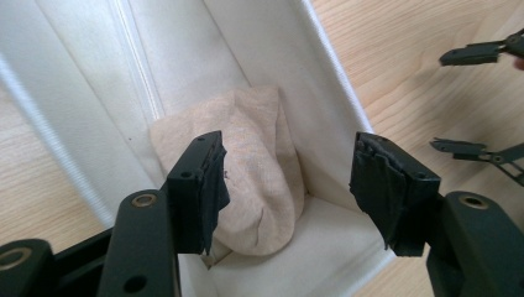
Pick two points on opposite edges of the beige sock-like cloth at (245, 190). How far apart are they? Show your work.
Real span ≈ 10.1 cm
Opposite edges: (208, 102), (272, 252)
Apparent span = √((272 − 208)² + (252 − 102)²) = 163 px
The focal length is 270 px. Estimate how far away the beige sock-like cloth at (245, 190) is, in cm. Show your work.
Distance = focal length × real span / apparent span = 270 × 10.1 / 163 = 16.7 cm
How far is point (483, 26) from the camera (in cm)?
31.6
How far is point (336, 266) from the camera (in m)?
0.132
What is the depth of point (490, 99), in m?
0.316
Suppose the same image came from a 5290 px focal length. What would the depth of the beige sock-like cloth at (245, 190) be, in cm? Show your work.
Distance = focal length × real span / apparent span = 5290 × 10.1 / 163 = 327.8 cm
